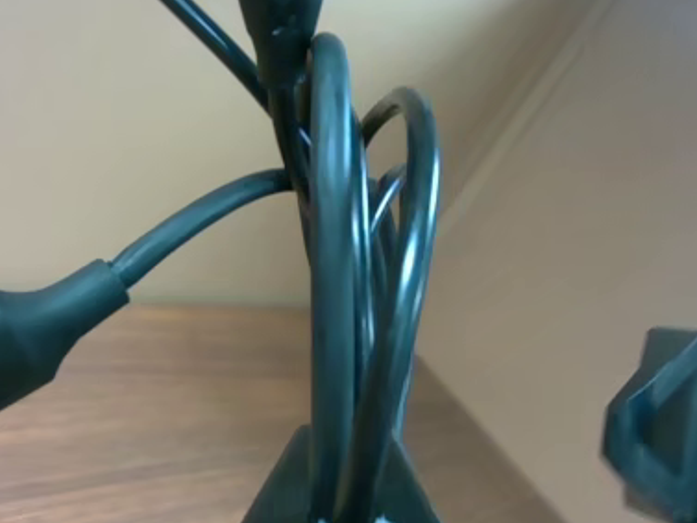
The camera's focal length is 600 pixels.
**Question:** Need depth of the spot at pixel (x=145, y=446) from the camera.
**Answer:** Estimated at 22.3 inches.

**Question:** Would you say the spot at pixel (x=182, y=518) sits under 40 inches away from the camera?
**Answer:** Yep

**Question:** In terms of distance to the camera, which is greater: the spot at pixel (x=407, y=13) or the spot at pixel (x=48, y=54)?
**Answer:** The spot at pixel (x=407, y=13), by depth.

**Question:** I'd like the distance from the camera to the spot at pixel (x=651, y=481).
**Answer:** The camera is 7.2 inches from the spot at pixel (x=651, y=481).

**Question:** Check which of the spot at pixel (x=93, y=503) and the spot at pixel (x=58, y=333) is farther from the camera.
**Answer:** Probably the spot at pixel (x=93, y=503).

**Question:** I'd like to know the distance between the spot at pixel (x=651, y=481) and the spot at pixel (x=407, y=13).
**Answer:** 25.2 inches or so.

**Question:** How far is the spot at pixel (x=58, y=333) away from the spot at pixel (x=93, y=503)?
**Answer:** The distance is about 17.7 inches.

